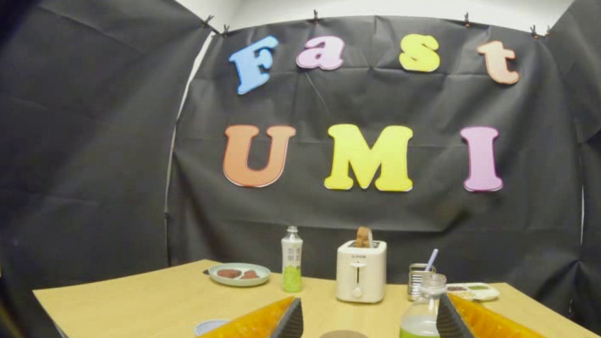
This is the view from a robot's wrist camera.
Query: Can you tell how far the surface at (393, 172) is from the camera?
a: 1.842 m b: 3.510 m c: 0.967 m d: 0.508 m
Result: c
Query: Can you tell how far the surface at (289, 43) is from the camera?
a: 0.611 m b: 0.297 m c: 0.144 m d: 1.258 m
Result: d
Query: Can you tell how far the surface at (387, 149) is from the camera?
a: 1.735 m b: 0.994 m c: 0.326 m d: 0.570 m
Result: b
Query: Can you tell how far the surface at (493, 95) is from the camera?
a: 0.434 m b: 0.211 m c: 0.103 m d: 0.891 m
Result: d
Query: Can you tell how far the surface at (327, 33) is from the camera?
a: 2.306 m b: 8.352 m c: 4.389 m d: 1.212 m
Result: d
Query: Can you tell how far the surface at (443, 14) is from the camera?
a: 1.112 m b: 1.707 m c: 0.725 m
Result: a
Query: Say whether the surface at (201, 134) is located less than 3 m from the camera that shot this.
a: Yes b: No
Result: a
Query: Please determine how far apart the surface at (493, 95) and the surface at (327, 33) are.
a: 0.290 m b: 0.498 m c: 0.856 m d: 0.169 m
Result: c
